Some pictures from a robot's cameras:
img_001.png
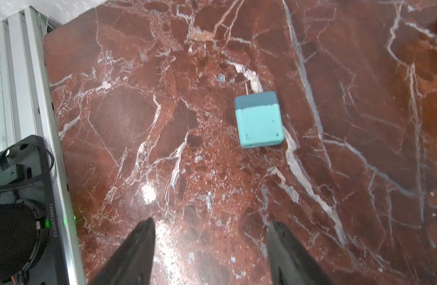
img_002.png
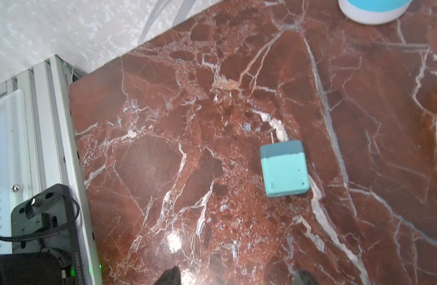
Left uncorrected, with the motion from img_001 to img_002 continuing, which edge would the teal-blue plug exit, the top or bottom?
bottom
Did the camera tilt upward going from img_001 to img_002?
yes
